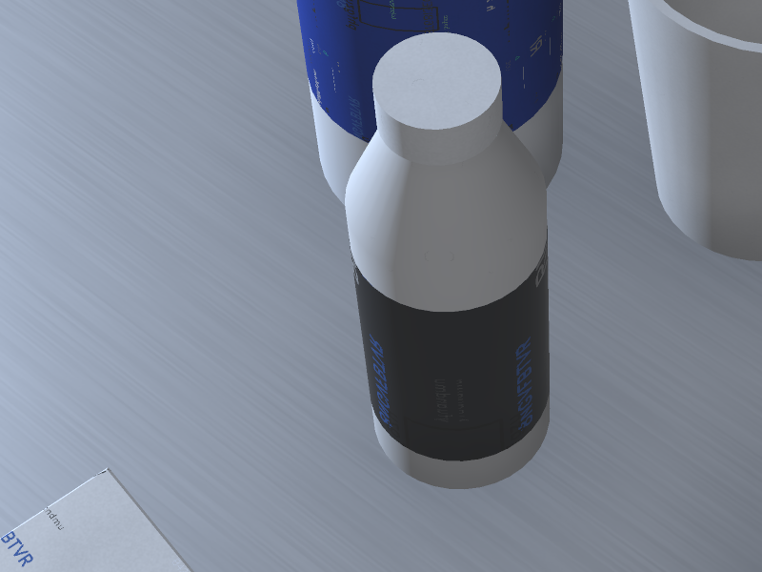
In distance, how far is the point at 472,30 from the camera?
592 millimetres

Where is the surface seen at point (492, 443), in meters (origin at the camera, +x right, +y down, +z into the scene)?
(0.030, 0.043, 0.594)

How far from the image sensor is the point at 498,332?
0.554 m

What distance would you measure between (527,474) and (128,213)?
155mm

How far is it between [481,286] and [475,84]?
2.13 inches

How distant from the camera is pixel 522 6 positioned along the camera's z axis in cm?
59.6

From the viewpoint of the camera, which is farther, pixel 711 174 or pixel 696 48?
pixel 711 174

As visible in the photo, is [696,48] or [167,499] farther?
[167,499]

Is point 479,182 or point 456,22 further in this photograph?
point 456,22

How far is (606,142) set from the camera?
68.0cm

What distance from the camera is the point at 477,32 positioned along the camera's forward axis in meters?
0.593

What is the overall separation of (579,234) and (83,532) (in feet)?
0.650

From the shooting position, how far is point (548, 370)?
599 mm

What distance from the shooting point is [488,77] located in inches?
20.08

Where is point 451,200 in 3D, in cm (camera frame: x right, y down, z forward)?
(1.7, -2.0, 52.0)

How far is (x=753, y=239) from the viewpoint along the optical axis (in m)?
0.639

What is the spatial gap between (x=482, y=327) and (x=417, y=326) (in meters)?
0.016
